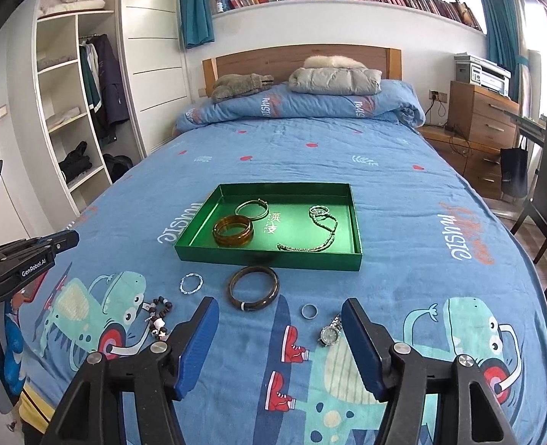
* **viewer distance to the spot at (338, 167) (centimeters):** 65.5
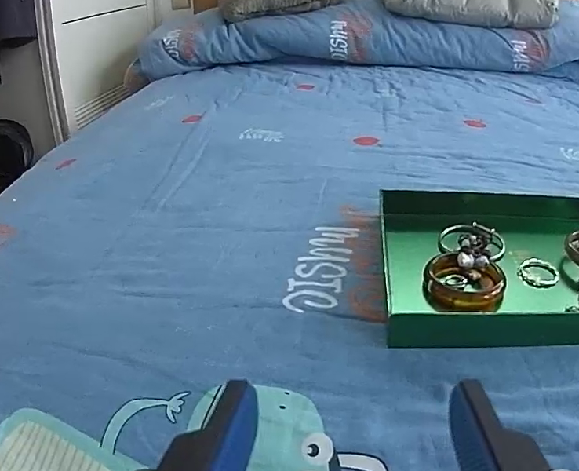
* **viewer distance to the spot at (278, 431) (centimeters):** 31.0
